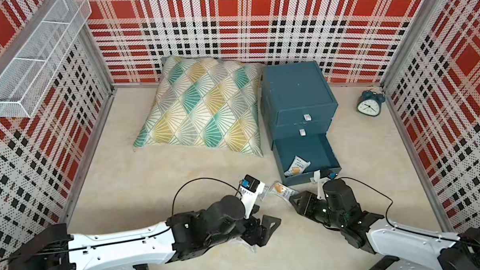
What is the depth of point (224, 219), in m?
0.569
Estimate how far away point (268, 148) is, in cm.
103.0
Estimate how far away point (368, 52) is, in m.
1.177
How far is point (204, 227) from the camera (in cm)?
58.9
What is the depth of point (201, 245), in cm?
59.4
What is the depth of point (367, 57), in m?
1.198
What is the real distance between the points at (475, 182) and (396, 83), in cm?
51.0
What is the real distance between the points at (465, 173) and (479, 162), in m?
0.066
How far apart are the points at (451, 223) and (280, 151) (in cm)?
57.8
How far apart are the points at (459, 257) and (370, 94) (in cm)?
72.3
